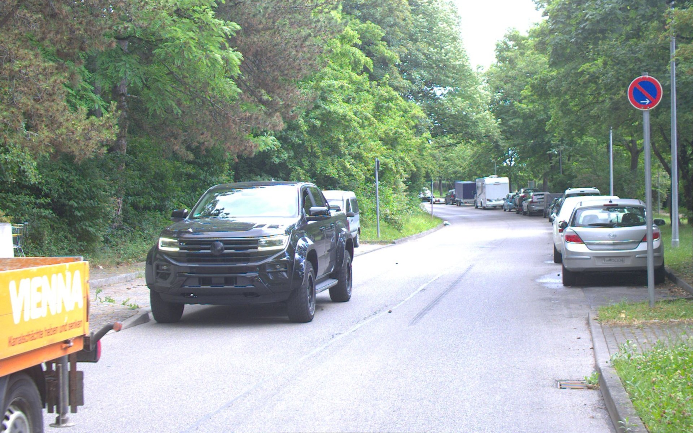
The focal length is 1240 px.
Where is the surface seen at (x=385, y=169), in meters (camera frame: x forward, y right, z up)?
(47.17, 1.59, 1.62)

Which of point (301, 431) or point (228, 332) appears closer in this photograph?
point (301, 431)

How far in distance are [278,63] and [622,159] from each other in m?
43.7

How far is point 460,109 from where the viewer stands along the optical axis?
76.1 metres

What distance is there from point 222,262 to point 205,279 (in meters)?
0.29

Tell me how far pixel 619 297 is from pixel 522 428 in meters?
10.6

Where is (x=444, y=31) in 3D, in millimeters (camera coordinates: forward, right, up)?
(77693, 6314, 11259)

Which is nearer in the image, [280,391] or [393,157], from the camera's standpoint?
[280,391]

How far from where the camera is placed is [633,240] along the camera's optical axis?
2029 cm

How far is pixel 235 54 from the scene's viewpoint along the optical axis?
25.7 metres

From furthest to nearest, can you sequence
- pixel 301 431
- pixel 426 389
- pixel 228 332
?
1. pixel 228 332
2. pixel 426 389
3. pixel 301 431

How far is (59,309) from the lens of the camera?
6.32 metres

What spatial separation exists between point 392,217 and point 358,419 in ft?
143

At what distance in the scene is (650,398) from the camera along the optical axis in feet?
27.4

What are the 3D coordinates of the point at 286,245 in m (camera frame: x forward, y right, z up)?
(15.32, -0.72, -0.41)

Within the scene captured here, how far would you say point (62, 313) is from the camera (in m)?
6.36

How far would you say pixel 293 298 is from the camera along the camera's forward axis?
50.6ft

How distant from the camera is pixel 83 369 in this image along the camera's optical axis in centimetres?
725

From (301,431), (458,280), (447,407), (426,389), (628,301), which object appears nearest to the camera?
(301,431)

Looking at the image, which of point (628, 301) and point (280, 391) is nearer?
point (280, 391)

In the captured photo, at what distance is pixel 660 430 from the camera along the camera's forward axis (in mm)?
7401

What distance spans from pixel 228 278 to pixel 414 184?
43.7m

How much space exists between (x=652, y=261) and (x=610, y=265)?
0.68 meters
